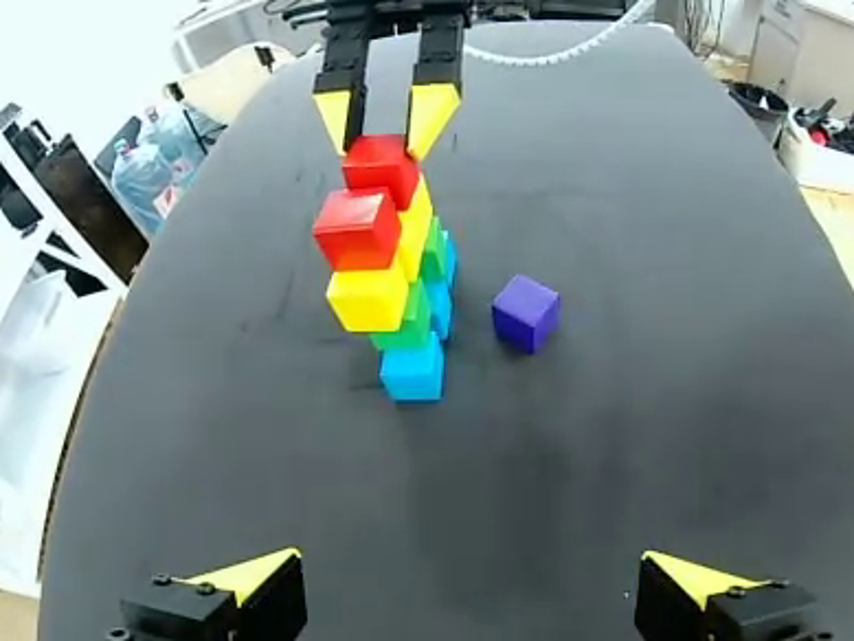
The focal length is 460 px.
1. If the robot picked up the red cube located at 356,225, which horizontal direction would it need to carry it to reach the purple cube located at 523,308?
right
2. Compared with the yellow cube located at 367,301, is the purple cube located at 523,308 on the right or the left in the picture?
right
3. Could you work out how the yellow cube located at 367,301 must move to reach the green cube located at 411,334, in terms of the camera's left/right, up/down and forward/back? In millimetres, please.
17 right; 12 down; 35 forward
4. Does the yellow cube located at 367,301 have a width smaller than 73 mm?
yep
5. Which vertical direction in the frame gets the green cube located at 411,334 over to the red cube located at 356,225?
up
